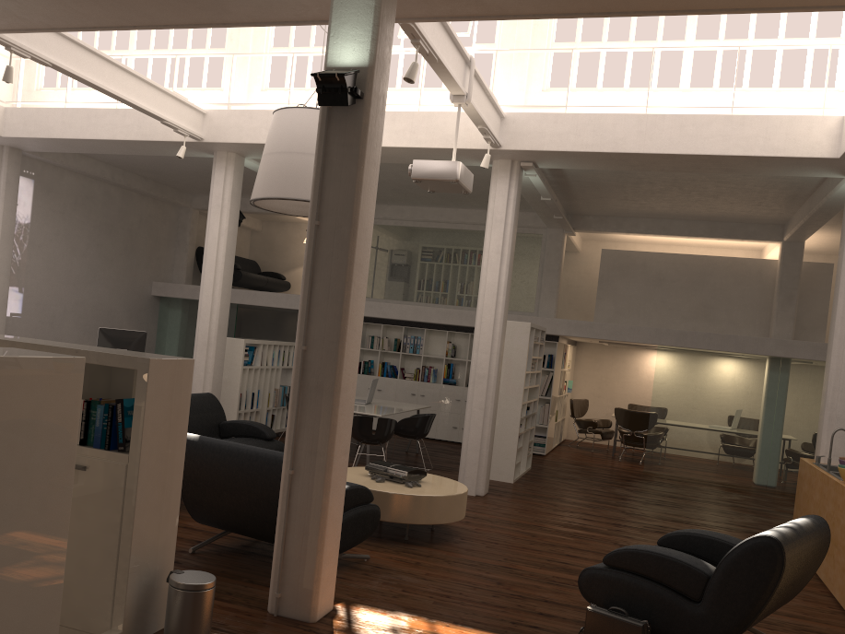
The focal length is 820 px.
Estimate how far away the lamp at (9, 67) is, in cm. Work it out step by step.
Opposite edges: (9, 50), (8, 84)
Physical span ≈ 37.5 cm
Apparent span = √((9 − 8)² + (84 − 50)²) = 34 px
Distance from the camera = focal length × physical span ÷ apparent span = 820 × 37.5 ÷ 34 = 904.4 cm
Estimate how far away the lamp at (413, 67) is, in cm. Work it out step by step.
Opposite edges: (419, 53), (407, 83)
Physical span ≈ 30.6 cm
Apparent span = √((419 − 407)² + (83 − 53)²) = 32 px
Distance from the camera = focal length × physical span ÷ apparent span = 820 × 30.6 ÷ 32 = 784.1 cm
